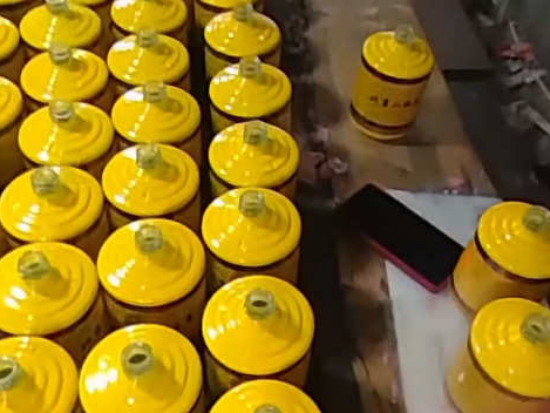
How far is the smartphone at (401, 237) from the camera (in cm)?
84.0
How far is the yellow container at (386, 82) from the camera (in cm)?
94.3
